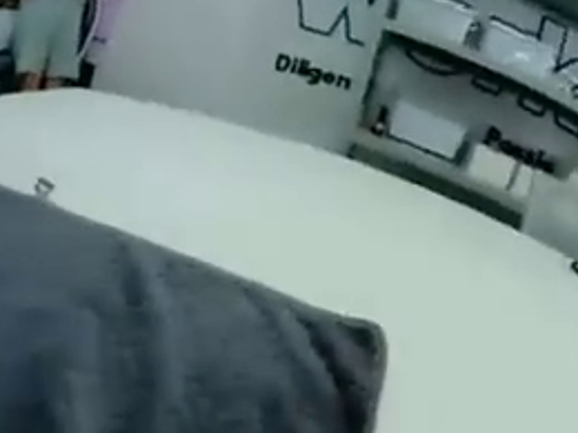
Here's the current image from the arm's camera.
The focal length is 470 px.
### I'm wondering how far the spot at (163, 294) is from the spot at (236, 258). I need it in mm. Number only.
115

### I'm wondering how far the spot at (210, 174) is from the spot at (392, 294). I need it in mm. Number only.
332

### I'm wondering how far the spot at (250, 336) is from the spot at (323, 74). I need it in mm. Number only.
2584

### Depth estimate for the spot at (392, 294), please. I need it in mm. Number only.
476

